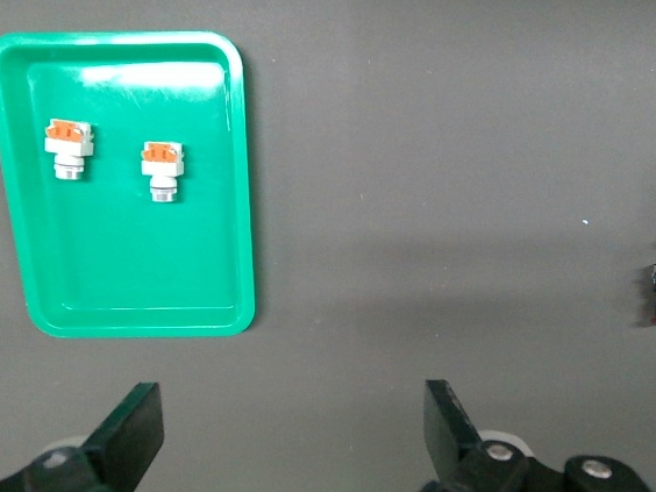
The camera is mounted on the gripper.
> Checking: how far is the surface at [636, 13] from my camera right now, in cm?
47.2 cm or so.
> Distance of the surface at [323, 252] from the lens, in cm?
Looks like 53.1 cm.
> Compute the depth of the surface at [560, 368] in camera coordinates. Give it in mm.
571 mm, roughly.
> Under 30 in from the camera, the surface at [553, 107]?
yes
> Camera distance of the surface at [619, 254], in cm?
About 53.4 cm.
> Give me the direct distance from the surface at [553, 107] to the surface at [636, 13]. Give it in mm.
It comes to 123 mm.
